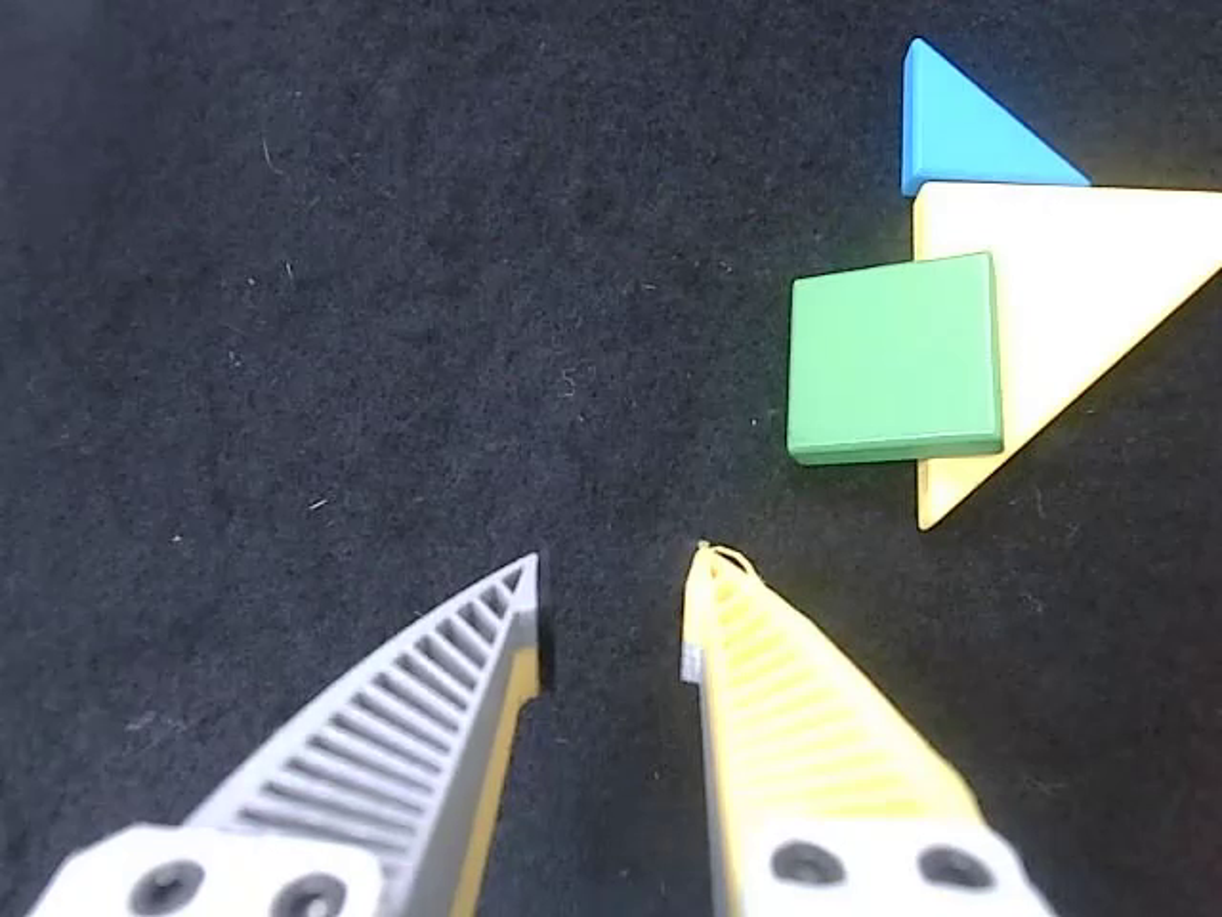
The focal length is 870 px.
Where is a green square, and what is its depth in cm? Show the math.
Position in the image: (892, 344)
Edges: (883, 268), (897, 459)
Size in pixels = √((897 - 883)² + (459 - 268)²) = 192 px
Physical size ≈ 3.4 cm
Depth = focal length × physical size / size in pixels = 870 × 3.4 / 192 = 15.4 cm
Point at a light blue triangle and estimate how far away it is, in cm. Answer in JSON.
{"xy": [961, 138], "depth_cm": 16.9}
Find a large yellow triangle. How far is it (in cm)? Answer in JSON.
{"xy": [1093, 262], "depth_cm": 16.0}
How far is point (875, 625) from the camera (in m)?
0.150
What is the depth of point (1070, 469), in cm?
15.6
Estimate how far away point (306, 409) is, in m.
0.169
